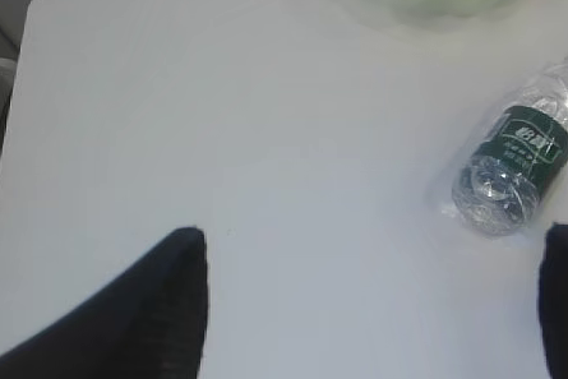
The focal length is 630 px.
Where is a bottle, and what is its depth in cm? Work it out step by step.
Location: (506, 178)
Edge pixels: (502, 115), (567, 158)
Apparent size = √((567 - 502)² + (158 - 115)²) = 78 px
Real size ≈ 5.6 cm
Distance = focal length × real size / apparent size = 630 × 5.6 / 78 = 45.2 cm
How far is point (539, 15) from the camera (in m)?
0.603
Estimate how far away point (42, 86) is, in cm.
62.0
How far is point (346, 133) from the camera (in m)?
0.547
